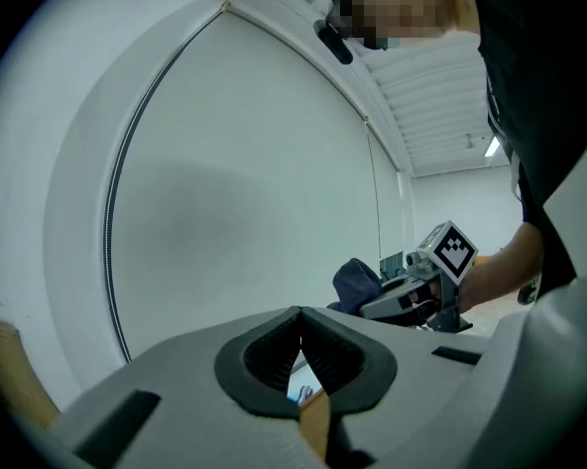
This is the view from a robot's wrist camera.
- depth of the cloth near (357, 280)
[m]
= 0.23
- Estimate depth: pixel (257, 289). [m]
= 0.49
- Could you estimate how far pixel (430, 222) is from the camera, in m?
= 2.88
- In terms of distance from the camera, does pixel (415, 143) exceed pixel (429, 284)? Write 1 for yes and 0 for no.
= 1
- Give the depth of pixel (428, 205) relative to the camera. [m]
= 2.98
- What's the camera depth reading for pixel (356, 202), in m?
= 1.07
